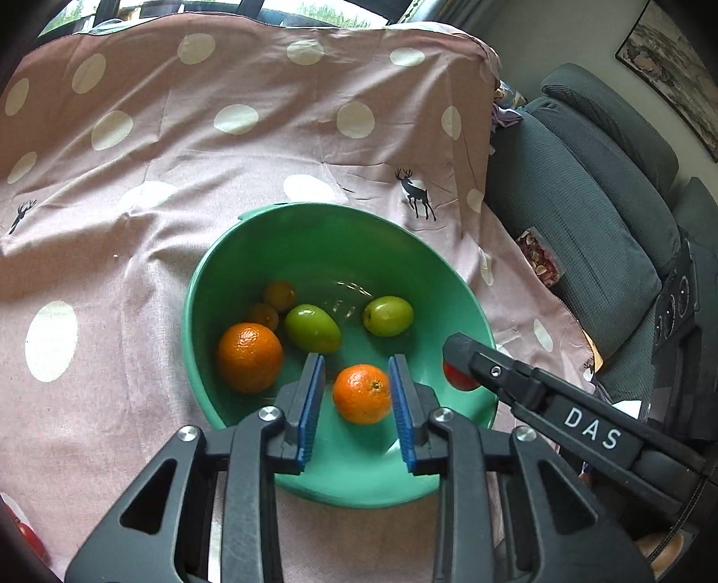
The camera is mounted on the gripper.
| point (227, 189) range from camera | 272 mm |
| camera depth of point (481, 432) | 71 mm |
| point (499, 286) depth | 448 mm |
